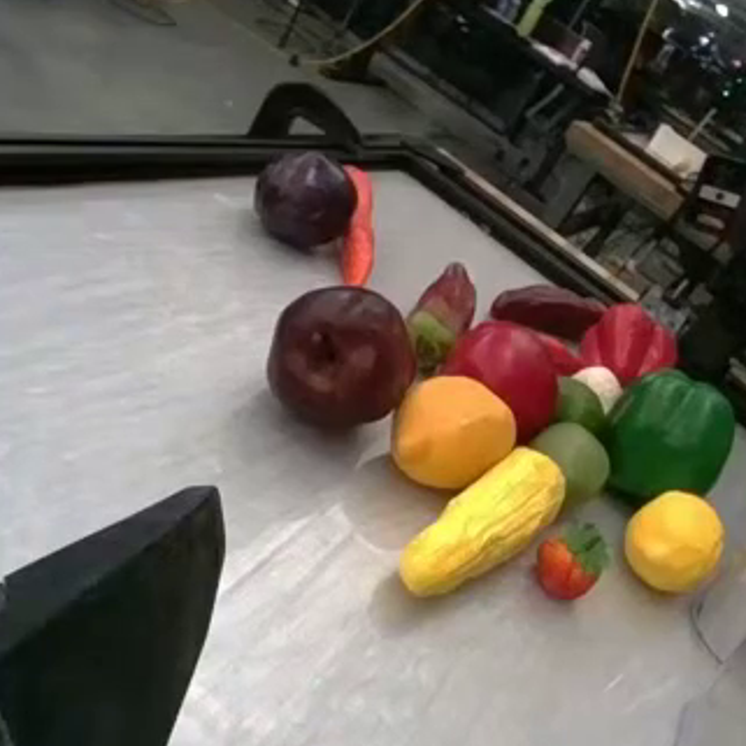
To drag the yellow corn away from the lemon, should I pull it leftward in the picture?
yes
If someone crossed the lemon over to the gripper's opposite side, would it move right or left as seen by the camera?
left
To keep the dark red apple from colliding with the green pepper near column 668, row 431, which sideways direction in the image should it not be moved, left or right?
right
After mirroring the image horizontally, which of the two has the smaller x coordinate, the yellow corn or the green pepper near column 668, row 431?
the green pepper
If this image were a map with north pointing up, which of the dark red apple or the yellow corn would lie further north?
the dark red apple
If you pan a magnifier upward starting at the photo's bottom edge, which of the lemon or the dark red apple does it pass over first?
the lemon
